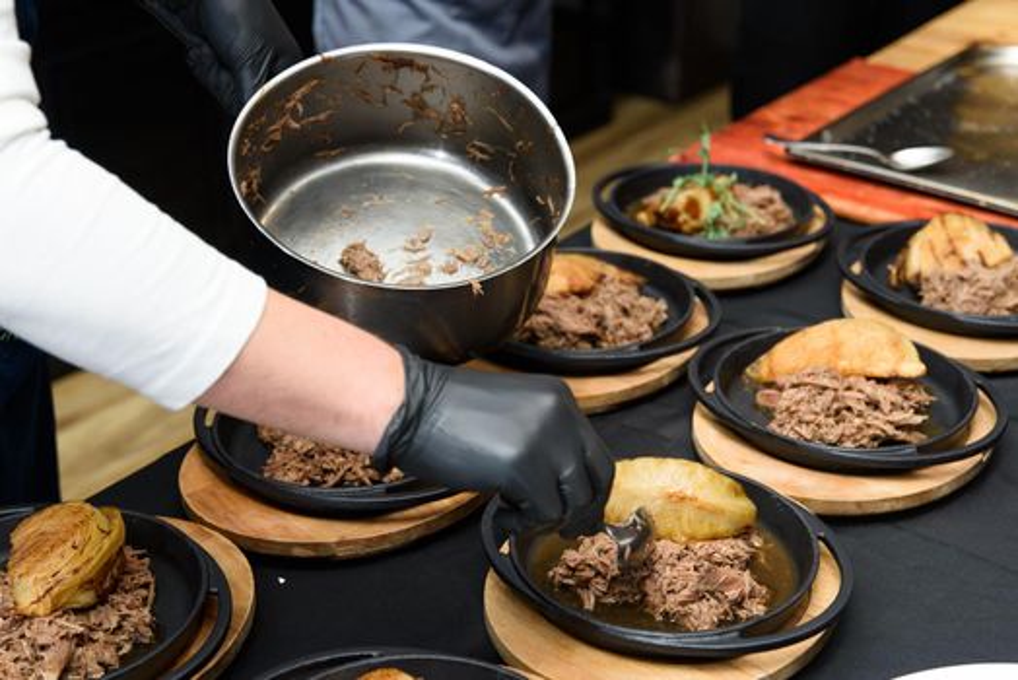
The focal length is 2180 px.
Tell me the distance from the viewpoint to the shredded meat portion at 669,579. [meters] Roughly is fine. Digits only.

1.31

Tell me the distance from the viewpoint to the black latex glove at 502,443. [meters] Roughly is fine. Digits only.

1.19

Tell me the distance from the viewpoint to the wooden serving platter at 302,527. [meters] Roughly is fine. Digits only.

1.40

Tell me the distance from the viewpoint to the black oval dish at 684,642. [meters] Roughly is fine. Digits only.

1.25

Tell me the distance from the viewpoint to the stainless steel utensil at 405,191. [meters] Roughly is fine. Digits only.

1.53

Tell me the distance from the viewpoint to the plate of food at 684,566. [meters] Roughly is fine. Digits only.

1.32

